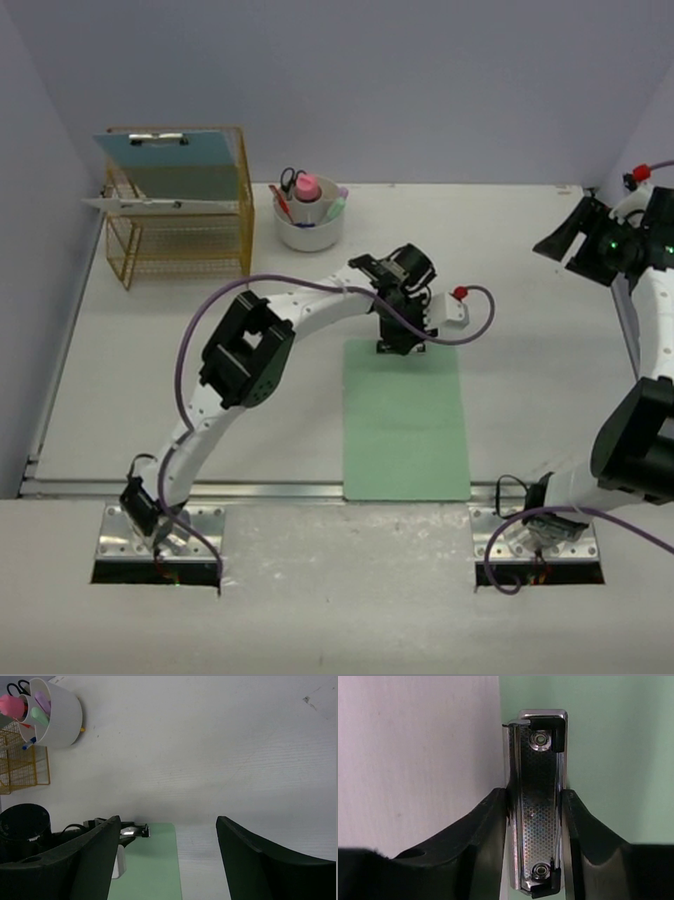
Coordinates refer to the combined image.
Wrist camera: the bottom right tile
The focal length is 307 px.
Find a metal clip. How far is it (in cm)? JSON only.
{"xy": [536, 765], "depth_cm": 13.4}
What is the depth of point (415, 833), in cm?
16.5
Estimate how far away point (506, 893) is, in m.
0.180
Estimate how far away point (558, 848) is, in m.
0.147
